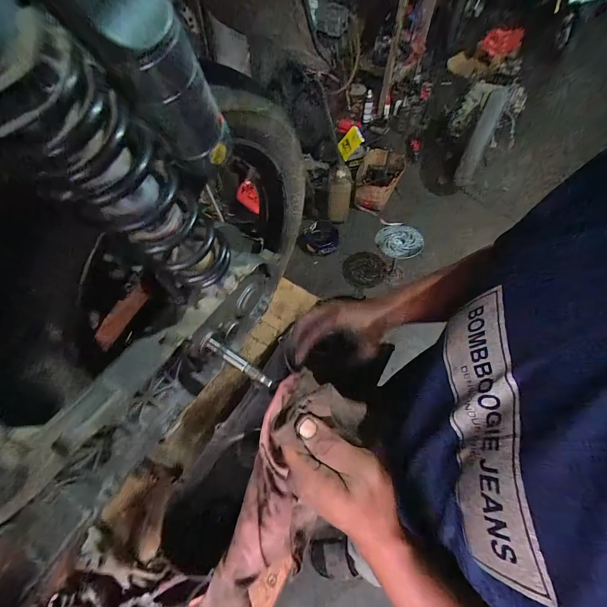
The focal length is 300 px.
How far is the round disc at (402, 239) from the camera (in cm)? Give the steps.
Edge pixels: (374, 241), (424, 241)
Actual size ≈ 23.3 cm
Size in pixels = 424 - 374 = 50 px
Distance from the camera = focal length · actual size / size in pixels = 300 · 23.3 / 50 = 139.8 cm
